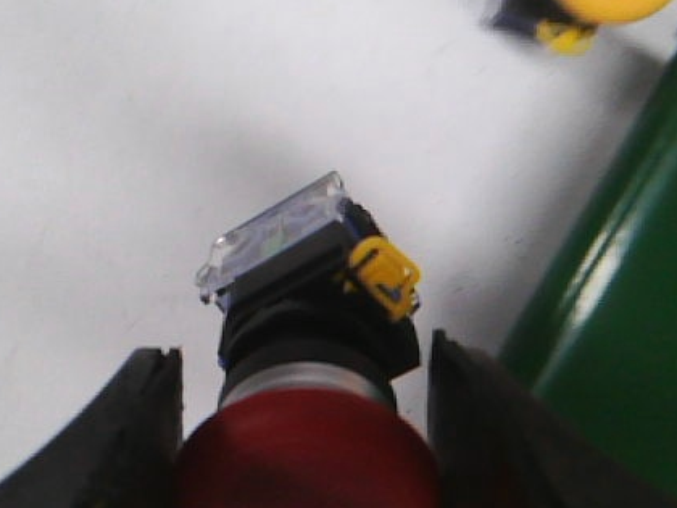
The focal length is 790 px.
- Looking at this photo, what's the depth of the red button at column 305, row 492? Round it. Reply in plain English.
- The depth of the red button at column 305, row 492 is 11 centimeters.
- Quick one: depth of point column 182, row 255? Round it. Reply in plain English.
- Relative to the camera, point column 182, row 255 sits at a depth of 29 centimeters.
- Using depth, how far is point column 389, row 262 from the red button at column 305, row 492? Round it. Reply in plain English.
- The distance of point column 389, row 262 from the red button at column 305, row 492 is about 5 centimeters.
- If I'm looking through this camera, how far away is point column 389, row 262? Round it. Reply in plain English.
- Seen from the camera, point column 389, row 262 lies at a depth of 15 centimeters.
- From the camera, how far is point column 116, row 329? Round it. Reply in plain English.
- From the lens, point column 116, row 329 is about 29 centimeters away.
